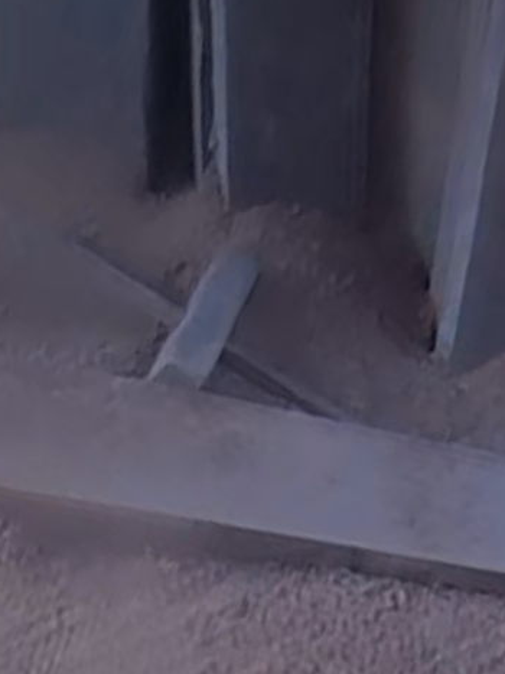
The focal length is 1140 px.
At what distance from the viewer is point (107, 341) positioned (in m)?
0.87

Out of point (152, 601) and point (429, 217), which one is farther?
point (429, 217)

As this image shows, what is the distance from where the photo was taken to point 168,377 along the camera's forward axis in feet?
2.69

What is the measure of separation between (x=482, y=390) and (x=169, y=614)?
0.39 metres

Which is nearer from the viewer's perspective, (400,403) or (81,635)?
(81,635)

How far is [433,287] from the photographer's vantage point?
3.502 ft

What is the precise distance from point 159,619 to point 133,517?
0.07 metres

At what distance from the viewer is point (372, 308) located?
998 millimetres

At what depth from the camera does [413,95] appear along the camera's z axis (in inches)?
37.91

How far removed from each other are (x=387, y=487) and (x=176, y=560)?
0.568 feet

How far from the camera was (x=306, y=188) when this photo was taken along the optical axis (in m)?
0.97

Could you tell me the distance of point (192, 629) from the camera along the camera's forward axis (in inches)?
29.97

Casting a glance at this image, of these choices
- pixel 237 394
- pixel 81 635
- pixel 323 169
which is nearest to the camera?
pixel 81 635

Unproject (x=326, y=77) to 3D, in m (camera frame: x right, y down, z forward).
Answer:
(0.060, -0.210, 0.916)

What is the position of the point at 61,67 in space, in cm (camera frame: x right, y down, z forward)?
(-15.3, -21.6, 91.3)

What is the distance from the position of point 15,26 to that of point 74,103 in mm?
76

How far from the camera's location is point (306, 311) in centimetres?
94.0

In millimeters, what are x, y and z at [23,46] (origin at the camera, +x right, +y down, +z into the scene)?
(-184, -234, 918)

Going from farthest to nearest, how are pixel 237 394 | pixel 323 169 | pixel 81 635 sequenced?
1. pixel 323 169
2. pixel 237 394
3. pixel 81 635

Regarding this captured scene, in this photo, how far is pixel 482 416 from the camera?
1.00 meters

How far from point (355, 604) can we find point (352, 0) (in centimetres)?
45.6

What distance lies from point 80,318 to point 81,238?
6.1 cm

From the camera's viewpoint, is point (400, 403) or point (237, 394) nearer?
point (237, 394)
